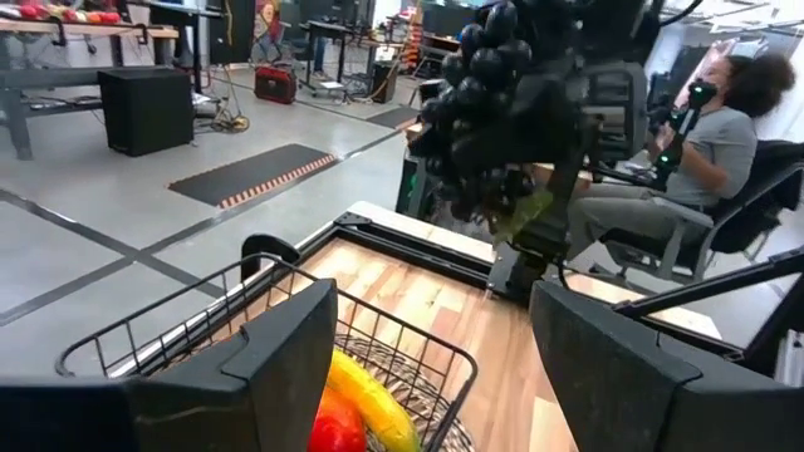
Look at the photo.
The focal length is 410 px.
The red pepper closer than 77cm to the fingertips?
yes

